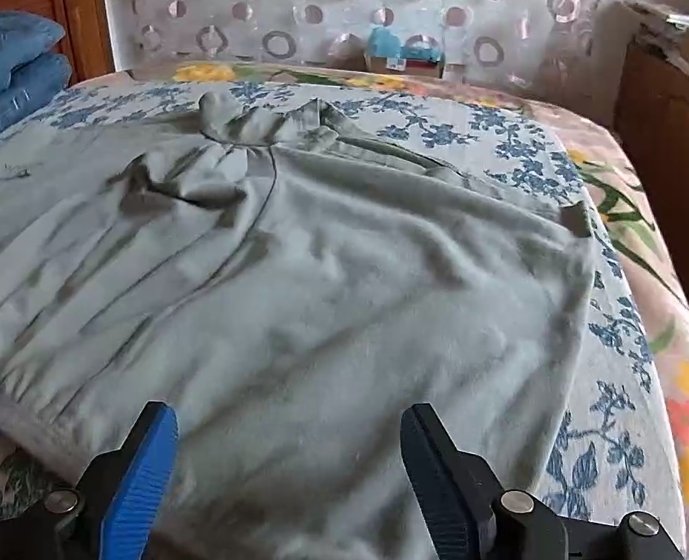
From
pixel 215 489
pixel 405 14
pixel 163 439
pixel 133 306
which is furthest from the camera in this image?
pixel 405 14

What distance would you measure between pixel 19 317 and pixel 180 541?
123 mm

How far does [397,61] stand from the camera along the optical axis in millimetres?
1713

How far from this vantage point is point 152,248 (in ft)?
0.68

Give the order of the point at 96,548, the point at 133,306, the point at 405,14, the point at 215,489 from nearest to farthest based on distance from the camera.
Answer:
the point at 96,548 → the point at 215,489 → the point at 133,306 → the point at 405,14

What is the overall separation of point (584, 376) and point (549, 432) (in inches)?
1.32

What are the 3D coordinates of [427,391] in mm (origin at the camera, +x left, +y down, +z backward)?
(-28, 37, -153)

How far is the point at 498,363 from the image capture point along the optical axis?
0.16 metres

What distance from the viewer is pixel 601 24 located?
60.98 inches

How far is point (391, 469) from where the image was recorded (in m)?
0.13

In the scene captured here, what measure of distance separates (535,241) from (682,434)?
43.9 cm

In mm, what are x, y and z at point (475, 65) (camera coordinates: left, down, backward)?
(-568, -900, -1799)

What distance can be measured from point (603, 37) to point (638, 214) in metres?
1.28

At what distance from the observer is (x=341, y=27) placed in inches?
71.85

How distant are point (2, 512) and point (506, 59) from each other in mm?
2078

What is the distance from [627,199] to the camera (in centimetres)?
86.2

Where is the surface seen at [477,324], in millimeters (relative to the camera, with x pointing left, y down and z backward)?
(-51, 16, -176)

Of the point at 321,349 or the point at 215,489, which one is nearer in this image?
the point at 215,489

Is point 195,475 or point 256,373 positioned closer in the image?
point 195,475

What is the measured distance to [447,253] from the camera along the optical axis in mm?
206

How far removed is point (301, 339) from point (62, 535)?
0.12 m

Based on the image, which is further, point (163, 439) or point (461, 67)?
point (461, 67)

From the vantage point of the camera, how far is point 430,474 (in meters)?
0.09
